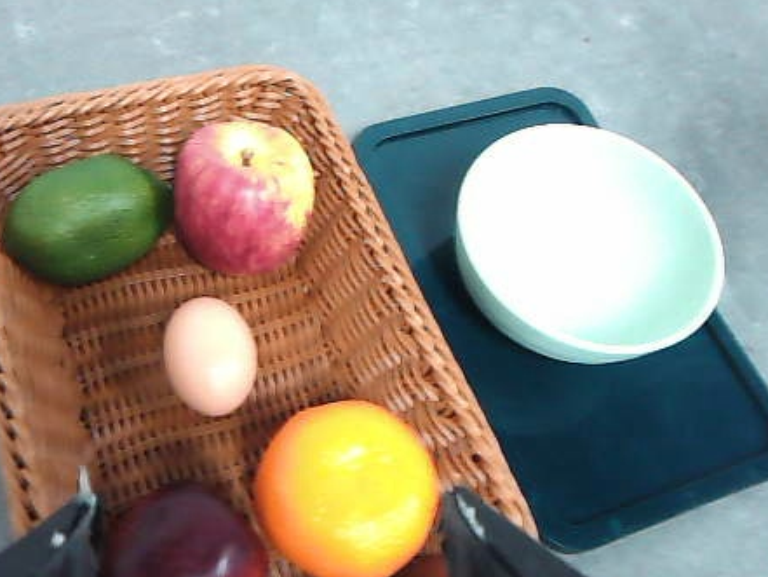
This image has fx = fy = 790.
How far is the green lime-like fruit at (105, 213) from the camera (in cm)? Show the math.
Real size ≈ 8.5 cm
Opposite edges: (6, 247), (171, 192)
Apparent size = √((171 - 6)² + (247 - 192)²) = 174 px
Depth = focal length × real size / apparent size = 790 × 8.5 / 174 = 38.6 cm
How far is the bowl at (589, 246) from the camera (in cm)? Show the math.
Real size ≈ 14.2 cm
Opposite edges: (457, 244), (720, 244)
Apparent size = 720 - 457 = 263 px
Depth = focal length × real size / apparent size = 790 × 14.2 / 263 = 42.7 cm
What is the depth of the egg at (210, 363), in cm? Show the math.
Real size ≈ 5.8 cm
Opposite edges: (210, 297), (210, 415)
Apparent size = 415 - 297 = 118 px
Depth = focal length × real size / apparent size = 790 × 5.8 / 118 = 38.8 cm
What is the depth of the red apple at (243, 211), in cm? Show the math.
Real size ≈ 7.5 cm
Opposite edges: (243, 121), (243, 272)
Apparent size = 272 - 121 = 151 px
Depth = focal length × real size / apparent size = 790 × 7.5 / 151 = 39.2 cm
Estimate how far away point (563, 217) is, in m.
0.47
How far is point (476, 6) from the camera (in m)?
0.56
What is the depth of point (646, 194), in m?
0.45
